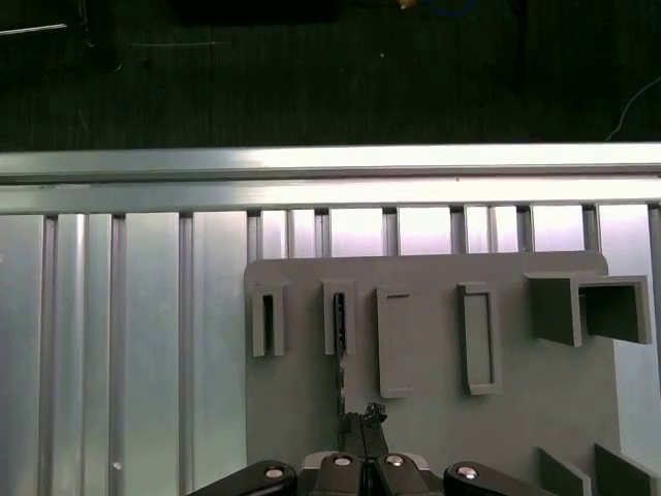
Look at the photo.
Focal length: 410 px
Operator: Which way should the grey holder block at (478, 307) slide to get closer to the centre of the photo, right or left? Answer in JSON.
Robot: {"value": "left"}
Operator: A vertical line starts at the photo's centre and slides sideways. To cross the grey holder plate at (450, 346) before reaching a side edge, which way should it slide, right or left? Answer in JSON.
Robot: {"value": "right"}
